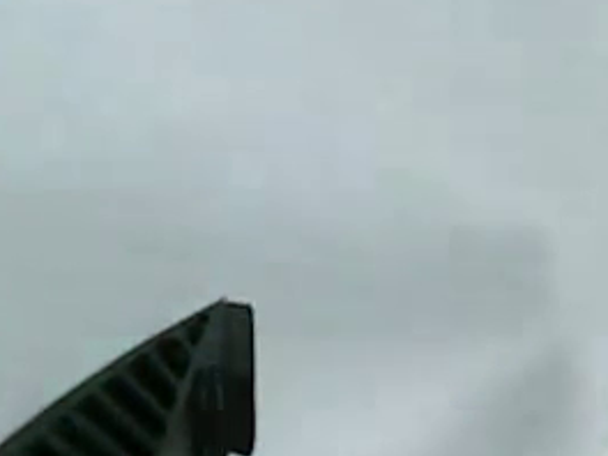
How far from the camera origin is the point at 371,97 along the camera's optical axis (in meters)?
0.139

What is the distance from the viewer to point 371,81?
5.46 inches

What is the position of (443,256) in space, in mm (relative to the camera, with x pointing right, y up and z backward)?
(19, -4, -142)

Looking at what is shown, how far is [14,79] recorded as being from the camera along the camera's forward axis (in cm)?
14.2

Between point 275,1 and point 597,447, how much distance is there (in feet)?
0.247

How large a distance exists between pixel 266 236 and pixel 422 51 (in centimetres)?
3.3

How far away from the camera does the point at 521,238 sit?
141 mm

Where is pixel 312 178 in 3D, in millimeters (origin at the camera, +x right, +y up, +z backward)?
(1, 7, -141)

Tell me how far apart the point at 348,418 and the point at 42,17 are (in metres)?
0.070

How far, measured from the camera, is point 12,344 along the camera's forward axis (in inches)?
5.85

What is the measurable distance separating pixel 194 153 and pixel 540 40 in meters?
0.049

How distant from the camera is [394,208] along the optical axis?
141 millimetres

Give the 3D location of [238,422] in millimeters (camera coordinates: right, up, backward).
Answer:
(-8, -23, -123)

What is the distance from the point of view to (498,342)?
0.471 ft

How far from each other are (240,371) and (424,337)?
33 mm

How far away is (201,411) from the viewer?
0.118m

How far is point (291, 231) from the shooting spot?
143mm
